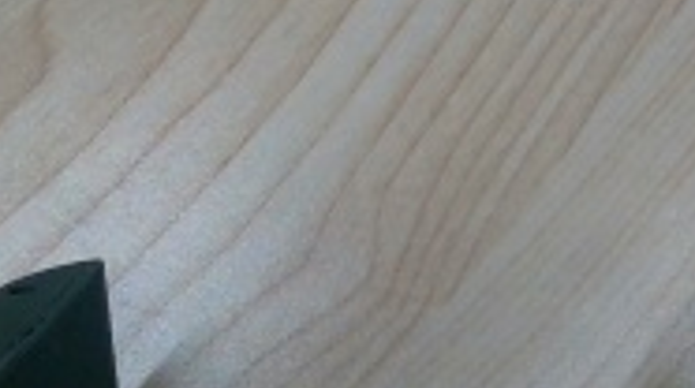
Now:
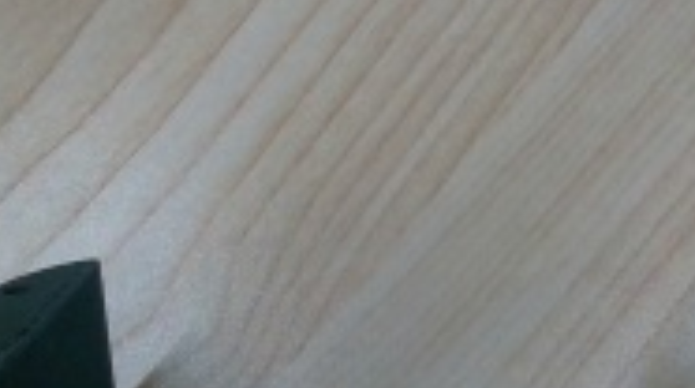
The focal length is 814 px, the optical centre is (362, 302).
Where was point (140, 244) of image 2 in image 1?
[287, 194]
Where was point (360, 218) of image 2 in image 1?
[498, 170]
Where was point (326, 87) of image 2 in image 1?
[454, 48]
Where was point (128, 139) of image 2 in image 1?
[267, 96]
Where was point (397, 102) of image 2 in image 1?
[524, 62]
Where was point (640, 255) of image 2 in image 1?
out of view
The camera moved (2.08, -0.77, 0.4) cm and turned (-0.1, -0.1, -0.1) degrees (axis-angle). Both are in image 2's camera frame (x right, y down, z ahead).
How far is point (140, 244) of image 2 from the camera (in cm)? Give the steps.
Match in image 1: (287, 194)
Lens distortion: small
With the camera's turn undone = (287, 194) rotated by (0.1, 0.1, 0.1) degrees = (289, 192)
Parallax in x = 289 − 140 = 149 px
Pixels from centre = 289 − 362 = -73 px
Depth = (focal length × move right − pixels from centre × move ahead) ÷ parallax = (814 × 2.08 − (-73) × 0.4) ÷ 149 = (1693.12 − (-29.2)) ÷ 149 = 1722.32 ÷ 149 = 11.6 cm
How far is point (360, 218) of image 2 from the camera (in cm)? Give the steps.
Match in image 1: (498, 170)
Lens distortion: small
With the camera's turn undone = (498, 170) rotated by (0.1, 0.1, 0.1) degrees = (500, 169)
Parallax in x = 500 − 360 = 140 px
Pixels from centre = 500 − 362 = 138 px
Depth = (focal length × move right − pixels from centre × move ahead) ÷ parallax = (814 × 2.08 − 138 × 0.4) ÷ 140 = (1693.12 − 55.2) ÷ 140 = 1637.92 ÷ 140 = 11.7 cm
